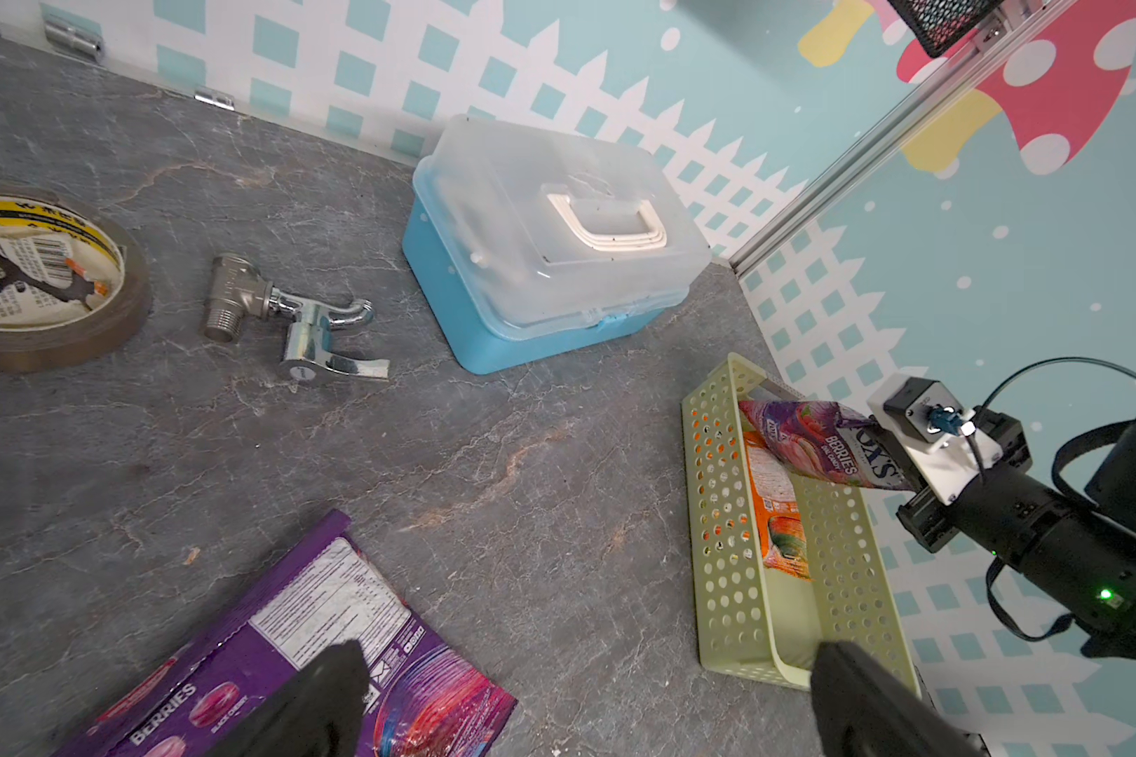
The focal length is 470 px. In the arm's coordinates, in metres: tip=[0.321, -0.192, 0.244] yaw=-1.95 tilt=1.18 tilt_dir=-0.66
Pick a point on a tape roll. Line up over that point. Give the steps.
Tape roll: pixel (25, 340)
Where the gripper would land: (345, 733)
Error right in the picture ≈ -0.196 m
Error up in the picture ≈ 0.149 m
Picture right, in the arm's axes = (cos(yaw), sin(yaw)) = (cos(-1.95), sin(-1.95)) = (-0.370, -0.929)
Picture up, in the arm's axes = (-sin(yaw), cos(yaw)) = (0.929, -0.370)
Move = error right · picture right + error up · picture up = -0.196 · (-0.370, -0.929) + 0.149 · (0.929, -0.370) = (0.211, 0.127) m
Target = tip + move = (0.321, -0.192) + (0.211, 0.127) = (0.532, -0.065) m
Distance to move = √(0.211² + 0.127²) = 0.246 m
Lined up before moving (within 0.02 m)? 0.246 ≥ 0.02, so no
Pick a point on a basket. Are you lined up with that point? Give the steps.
Basket: pixel (764, 615)
Where the gripper would land: (345, 733)
Error right in the picture ≈ 0.270 m
Error up in the picture ≈ 0.075 m
Picture right, in the arm's axes = (cos(yaw), sin(yaw)) = (cos(-1.95), sin(-1.95)) = (-0.370, -0.929)
Picture up, in the arm's axes = (-sin(yaw), cos(yaw)) = (0.929, -0.370)
Move = error right · picture right + error up · picture up = 0.270 · (-0.370, -0.929) + 0.075 · (0.929, -0.370) = (-0.030, -0.279) m
Target = tip + move = (0.321, -0.192) + (-0.030, -0.279) = (0.291, -0.471) m
Distance to move = √((-0.030)² + (-0.279)²) = 0.281 m
Lined up (within 0.02 m)? 0.281 ≥ 0.02, so no
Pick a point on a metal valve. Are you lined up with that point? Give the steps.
Metal valve: pixel (240, 293)
Where the gripper would land: (345, 733)
Error right in the picture ≈ -0.127 m
Error up in the picture ≈ 0.216 m
Picture right, in the arm's axes = (cos(yaw), sin(yaw)) = (cos(-1.95), sin(-1.95)) = (-0.370, -0.929)
Picture up, in the arm's axes = (-sin(yaw), cos(yaw)) = (0.929, -0.370)
Move = error right · picture right + error up · picture up = -0.127 · (-0.370, -0.929) + 0.216 · (0.929, -0.370) = (0.248, 0.038) m
Target = tip + move = (0.321, -0.192) + (0.248, 0.038) = (0.569, -0.154) m
Distance to move = √(0.248² + 0.038²) = 0.251 m
Lined up (within 0.02 m)? 0.251 ≥ 0.02, so no
